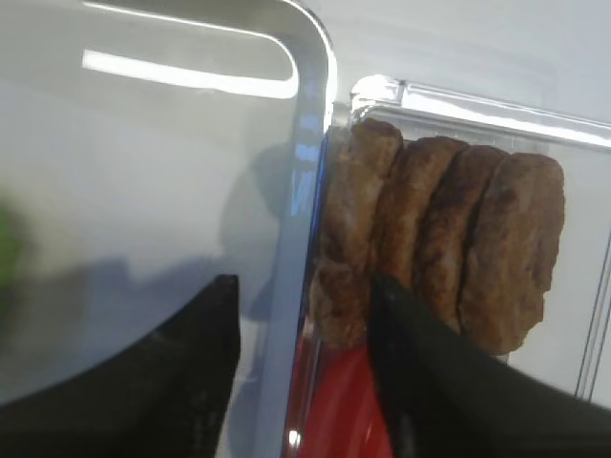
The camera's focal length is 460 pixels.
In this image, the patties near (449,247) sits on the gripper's right.
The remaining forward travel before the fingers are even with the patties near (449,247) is 0.054 m.
